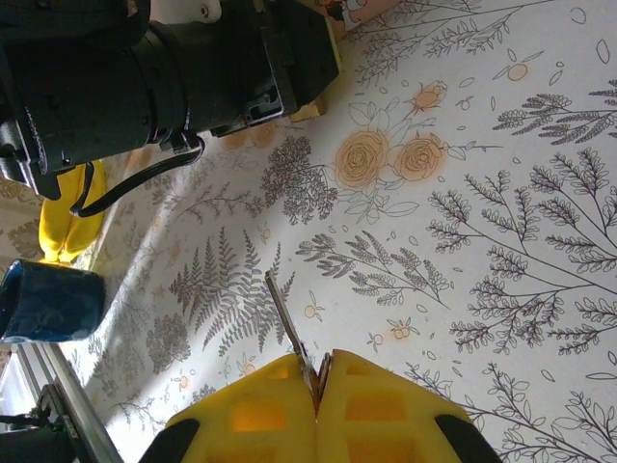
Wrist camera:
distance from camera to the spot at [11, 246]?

0.599 m

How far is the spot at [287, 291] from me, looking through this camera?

0.259 m

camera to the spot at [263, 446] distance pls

0.058 m

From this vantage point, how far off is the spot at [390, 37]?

0.252 m

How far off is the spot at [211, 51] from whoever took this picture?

0.191 m

